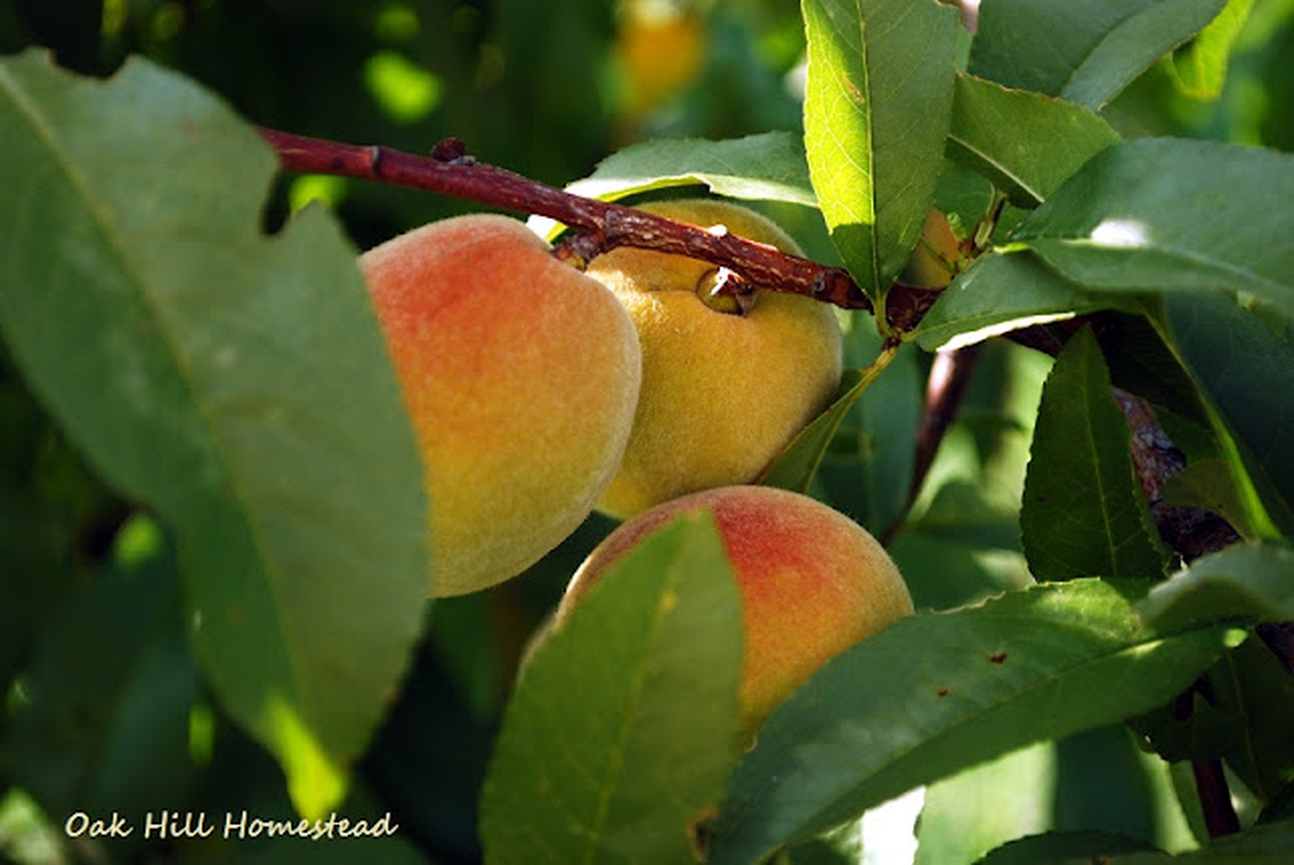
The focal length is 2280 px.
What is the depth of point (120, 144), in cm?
33.6
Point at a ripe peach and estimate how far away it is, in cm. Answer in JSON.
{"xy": [502, 389], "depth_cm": 38.5}
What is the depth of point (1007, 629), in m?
0.38
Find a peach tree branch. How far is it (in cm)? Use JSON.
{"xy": [577, 215], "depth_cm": 41.5}
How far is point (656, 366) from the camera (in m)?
0.44
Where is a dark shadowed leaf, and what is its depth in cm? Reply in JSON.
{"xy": [1084, 479], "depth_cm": 40.3}
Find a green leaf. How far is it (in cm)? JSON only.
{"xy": [700, 166], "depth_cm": 44.2}
